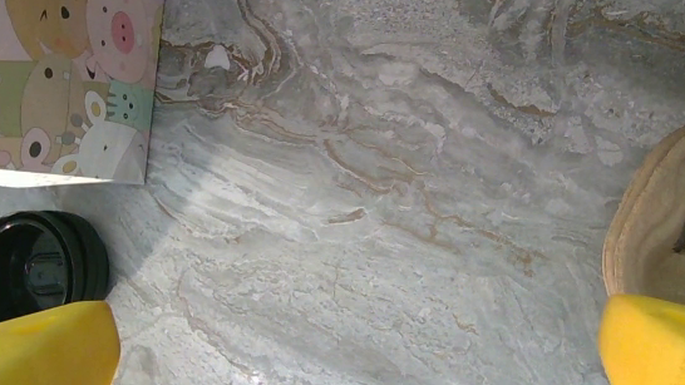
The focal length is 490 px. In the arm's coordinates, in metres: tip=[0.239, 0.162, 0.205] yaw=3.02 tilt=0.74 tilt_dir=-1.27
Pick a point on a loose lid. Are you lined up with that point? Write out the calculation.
Loose lid: pixel (38, 265)
Where the gripper would land if lowered straight down: (481, 270)
Error right in the picture: about -0.305 m
Error up in the picture: about 0.005 m
Picture right, in the arm's axes = (cos(yaw), sin(yaw)) = (cos(3.02), sin(3.02)) = (-0.993, 0.121)
Picture up, in the arm's axes = (-sin(yaw), cos(yaw)) = (-0.121, -0.993)
Move = error right * picture right + error up * picture up = -0.305 * (-0.993, 0.121) + 0.005 * (-0.121, -0.993) = (0.302, -0.042) m
New position = tip + move = (0.239, 0.162) + (0.302, -0.042) = (0.541, 0.120) m
Distance to move = sqrt(0.302^2 + (-0.042)^2) = 0.305 m
Lined up (within 0.02 m)? 0.305 >= 0.02, so no
